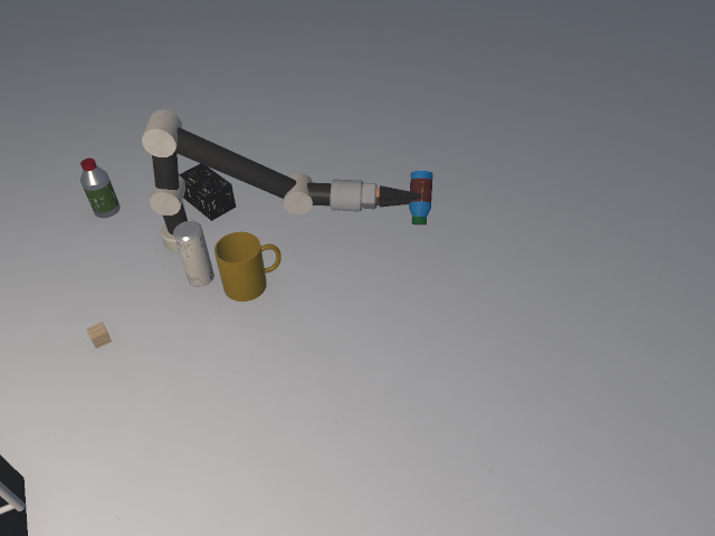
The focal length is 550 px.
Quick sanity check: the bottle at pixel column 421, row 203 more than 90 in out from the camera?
No

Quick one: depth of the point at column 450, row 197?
50.1 in

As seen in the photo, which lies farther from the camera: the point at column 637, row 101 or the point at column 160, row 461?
The point at column 637, row 101

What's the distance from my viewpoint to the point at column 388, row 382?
36.6 in

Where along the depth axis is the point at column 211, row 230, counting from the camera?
46.8 in

